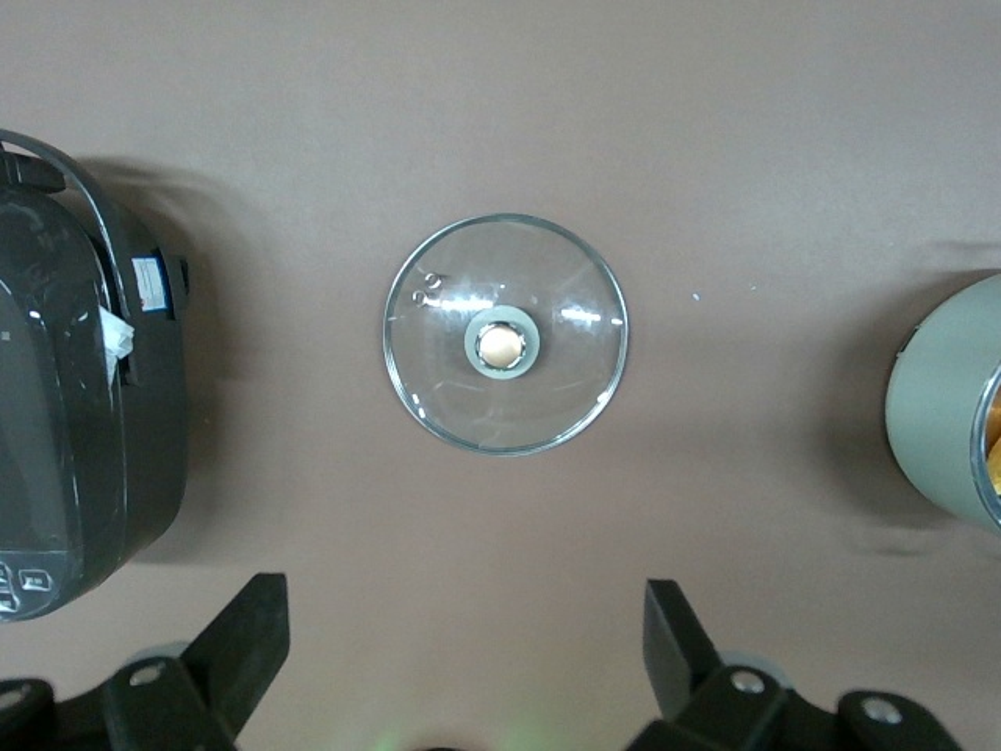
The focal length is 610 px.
In the real world, how wide is the lid at (x=505, y=327)?
0.240 m
distance camera the lid at (x=505, y=327)
0.551 m
